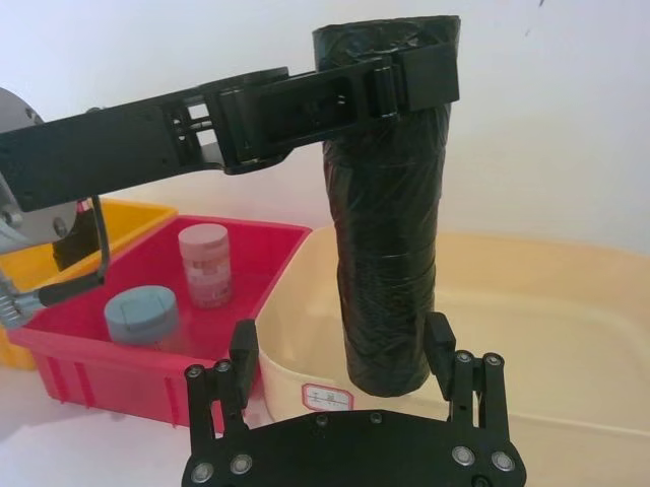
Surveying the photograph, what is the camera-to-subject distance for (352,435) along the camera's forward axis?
0.109 m

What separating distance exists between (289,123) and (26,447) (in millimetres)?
318

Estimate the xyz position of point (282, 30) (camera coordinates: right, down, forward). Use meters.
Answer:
(-0.050, -0.241, 0.448)

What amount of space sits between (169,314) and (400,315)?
19.0cm

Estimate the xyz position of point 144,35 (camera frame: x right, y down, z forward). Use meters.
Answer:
(-0.227, -0.260, 0.492)

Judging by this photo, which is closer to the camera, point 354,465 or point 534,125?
point 354,465

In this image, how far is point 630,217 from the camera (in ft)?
1.448

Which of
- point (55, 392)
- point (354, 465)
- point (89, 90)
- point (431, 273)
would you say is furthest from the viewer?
point (89, 90)

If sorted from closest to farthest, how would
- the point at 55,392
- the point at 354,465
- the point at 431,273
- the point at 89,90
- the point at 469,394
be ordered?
1. the point at 354,465
2. the point at 469,394
3. the point at 431,273
4. the point at 55,392
5. the point at 89,90

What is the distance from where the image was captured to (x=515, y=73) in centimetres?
41.1

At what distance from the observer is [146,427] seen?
0.972 ft

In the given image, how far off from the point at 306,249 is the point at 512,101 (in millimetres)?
270

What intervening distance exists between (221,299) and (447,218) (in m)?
0.286

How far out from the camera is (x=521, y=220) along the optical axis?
1.557ft

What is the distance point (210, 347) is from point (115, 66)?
400 mm

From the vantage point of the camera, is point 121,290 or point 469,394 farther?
point 121,290

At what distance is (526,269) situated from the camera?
436mm

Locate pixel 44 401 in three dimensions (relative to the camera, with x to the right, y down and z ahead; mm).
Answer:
(-225, 126, 315)

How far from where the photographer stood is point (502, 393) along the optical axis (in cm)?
13.8

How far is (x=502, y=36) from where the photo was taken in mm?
399

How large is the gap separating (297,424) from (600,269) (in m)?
0.423

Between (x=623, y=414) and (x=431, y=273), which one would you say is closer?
(x=431, y=273)

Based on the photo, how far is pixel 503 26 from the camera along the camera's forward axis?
39.5 centimetres
